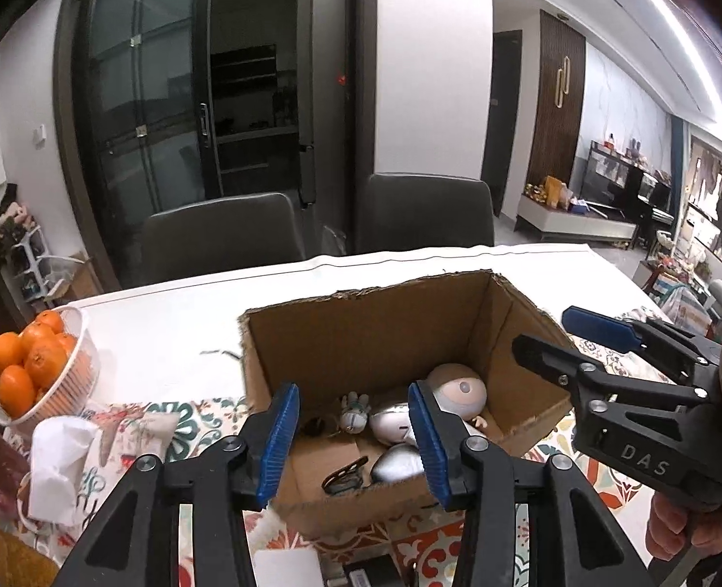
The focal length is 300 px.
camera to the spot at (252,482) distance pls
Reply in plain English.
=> I'd estimate 6.2 centimeters.
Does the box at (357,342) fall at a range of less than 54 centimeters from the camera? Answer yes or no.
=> yes
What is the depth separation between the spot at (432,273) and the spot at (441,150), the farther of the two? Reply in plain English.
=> Just about 76.0 centimeters.
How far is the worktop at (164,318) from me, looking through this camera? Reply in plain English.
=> 42.4 centimeters or so.
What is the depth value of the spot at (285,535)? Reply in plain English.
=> I'd say 19.3 centimeters.
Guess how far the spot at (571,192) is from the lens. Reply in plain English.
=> Depth: 212.8 centimeters.
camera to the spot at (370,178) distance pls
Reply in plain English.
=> That's 72.5 centimeters.
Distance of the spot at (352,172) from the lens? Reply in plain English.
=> 144.2 centimeters from the camera.
